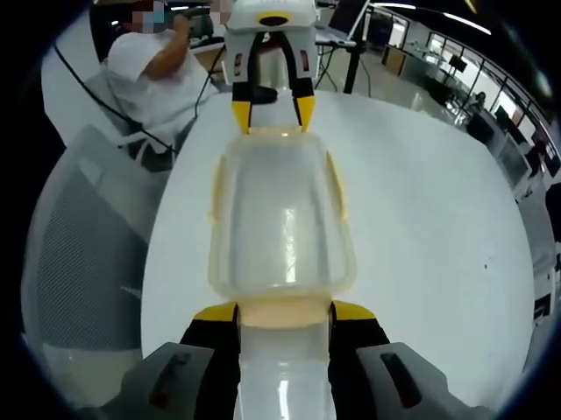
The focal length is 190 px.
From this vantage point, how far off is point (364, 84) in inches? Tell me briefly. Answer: About 80.5 inches from the camera.
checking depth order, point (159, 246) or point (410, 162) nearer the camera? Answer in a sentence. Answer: That would be point (159, 246).
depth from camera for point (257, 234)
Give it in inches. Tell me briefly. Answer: Close to 7.5 inches.
